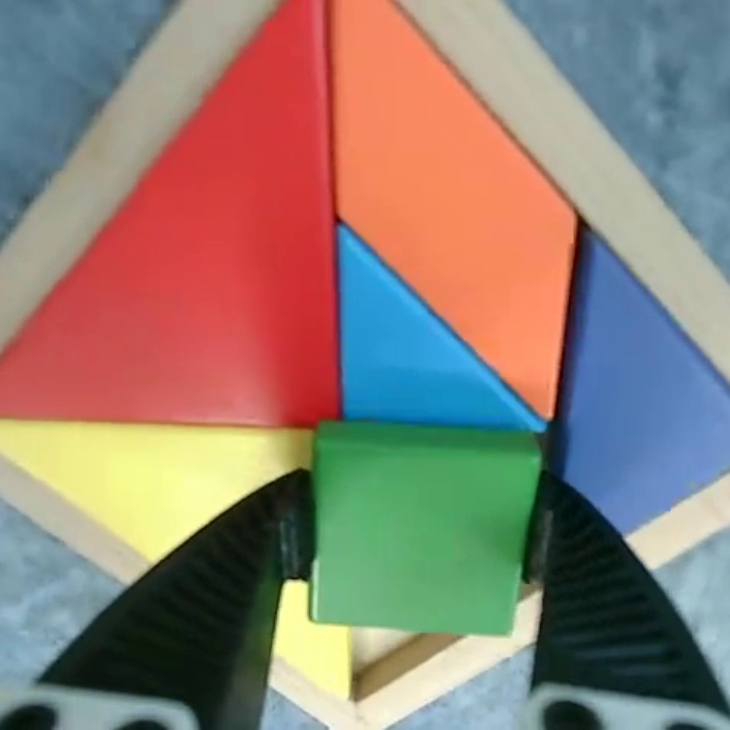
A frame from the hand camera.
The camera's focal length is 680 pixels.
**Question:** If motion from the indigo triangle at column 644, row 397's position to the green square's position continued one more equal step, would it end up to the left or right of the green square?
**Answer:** left

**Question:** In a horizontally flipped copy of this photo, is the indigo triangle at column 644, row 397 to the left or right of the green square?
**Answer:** left

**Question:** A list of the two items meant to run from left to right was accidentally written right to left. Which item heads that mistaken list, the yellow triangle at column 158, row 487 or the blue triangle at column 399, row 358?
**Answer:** the blue triangle

